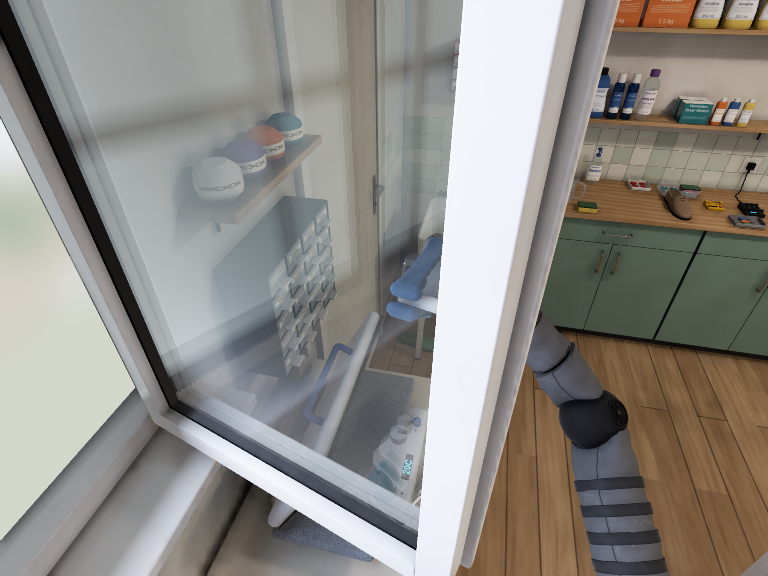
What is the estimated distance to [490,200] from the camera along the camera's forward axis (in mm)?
259

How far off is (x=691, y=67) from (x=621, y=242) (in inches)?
36.81

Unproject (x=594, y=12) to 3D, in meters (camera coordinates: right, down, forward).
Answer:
(0.111, -0.145, 0.236)

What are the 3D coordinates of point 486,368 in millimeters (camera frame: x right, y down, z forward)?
(76, 60, 332)

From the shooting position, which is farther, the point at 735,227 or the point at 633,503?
the point at 735,227

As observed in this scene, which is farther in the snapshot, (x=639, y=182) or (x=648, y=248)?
(x=639, y=182)

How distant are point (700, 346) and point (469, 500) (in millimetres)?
2935

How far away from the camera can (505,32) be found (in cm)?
21.0

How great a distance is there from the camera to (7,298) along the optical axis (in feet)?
2.053

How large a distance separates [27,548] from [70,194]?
1.722 ft

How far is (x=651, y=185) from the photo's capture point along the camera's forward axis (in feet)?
8.621

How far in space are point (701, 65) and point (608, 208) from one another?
0.824 m

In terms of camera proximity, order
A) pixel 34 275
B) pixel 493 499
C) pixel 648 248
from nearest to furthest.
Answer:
pixel 34 275, pixel 493 499, pixel 648 248

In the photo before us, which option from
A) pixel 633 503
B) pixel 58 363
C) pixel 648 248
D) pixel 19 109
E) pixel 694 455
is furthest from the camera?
pixel 648 248

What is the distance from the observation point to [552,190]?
29.6 cm

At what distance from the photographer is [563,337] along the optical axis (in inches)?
27.87

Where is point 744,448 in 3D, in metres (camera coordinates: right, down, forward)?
(1.789, 0.796, 2.221)

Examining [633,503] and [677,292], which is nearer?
[633,503]

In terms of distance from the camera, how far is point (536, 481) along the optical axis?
82.18 inches

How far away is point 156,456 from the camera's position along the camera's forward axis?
83.0 centimetres

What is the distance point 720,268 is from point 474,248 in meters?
2.717

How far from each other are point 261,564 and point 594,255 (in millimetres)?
2206

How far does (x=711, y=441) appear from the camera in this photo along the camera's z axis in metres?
2.253
